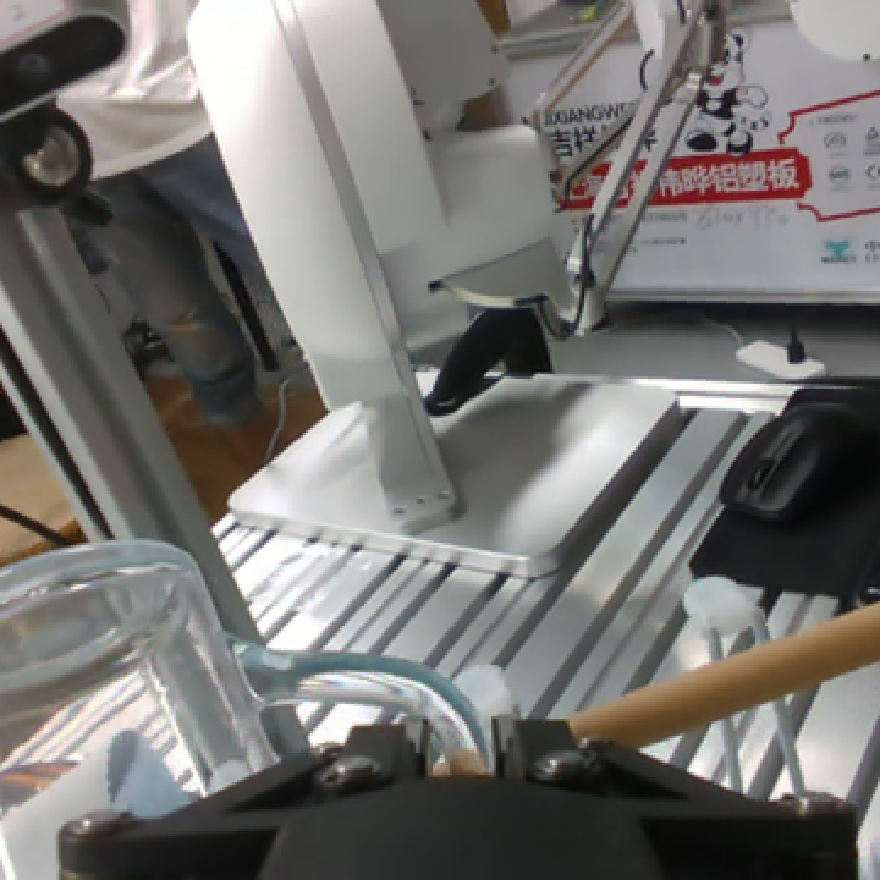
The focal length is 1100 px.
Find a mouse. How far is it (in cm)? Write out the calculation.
Location: (805, 453)
Edges: (762, 430), (833, 501)
Apparent size = √((833 - 762)² + (501 - 430)²) = 100 px
True size ≈ 5.7 cm
Distance = focal length × true size / apparent size = 1100 × 5.7 / 100 = 62.7 cm
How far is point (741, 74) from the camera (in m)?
2.285
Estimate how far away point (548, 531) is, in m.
0.666
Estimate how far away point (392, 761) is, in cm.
15.2
